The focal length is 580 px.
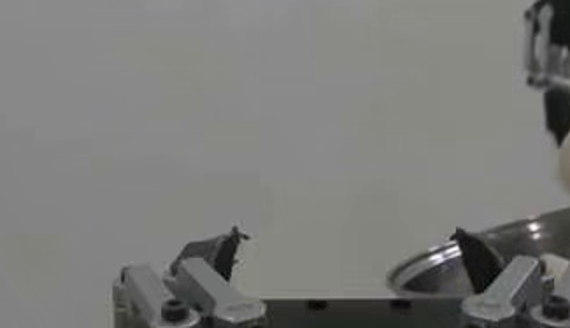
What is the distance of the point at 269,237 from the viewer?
0.684 m

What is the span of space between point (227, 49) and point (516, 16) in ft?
1.238

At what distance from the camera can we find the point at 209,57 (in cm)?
67.9

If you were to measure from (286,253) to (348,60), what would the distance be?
0.793 ft

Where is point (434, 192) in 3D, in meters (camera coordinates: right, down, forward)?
(0.184, 0.034, 0.706)

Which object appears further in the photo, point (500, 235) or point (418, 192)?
point (418, 192)

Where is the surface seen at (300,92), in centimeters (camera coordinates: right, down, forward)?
(2.0, -8.7, 69.1)

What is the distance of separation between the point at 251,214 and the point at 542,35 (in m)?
0.410

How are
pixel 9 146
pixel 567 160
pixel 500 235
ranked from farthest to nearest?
1. pixel 9 146
2. pixel 500 235
3. pixel 567 160

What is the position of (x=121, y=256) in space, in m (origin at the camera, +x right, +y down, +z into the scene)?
(-0.180, 0.102, 0.666)

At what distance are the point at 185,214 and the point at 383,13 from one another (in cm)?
34.1

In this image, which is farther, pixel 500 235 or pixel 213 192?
pixel 213 192

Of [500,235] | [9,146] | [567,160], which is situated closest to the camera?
[567,160]

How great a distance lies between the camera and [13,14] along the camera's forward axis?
25.75 inches

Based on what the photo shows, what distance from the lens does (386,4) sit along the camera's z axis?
0.703m

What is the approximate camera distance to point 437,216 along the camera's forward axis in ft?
2.316

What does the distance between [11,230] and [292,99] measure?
34.2 cm

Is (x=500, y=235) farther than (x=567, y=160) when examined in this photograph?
Yes

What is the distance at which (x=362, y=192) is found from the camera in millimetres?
697

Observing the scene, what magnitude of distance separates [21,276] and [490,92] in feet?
1.932

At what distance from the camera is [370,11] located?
701mm

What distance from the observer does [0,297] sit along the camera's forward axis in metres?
0.651

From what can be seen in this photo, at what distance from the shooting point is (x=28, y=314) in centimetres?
65.4
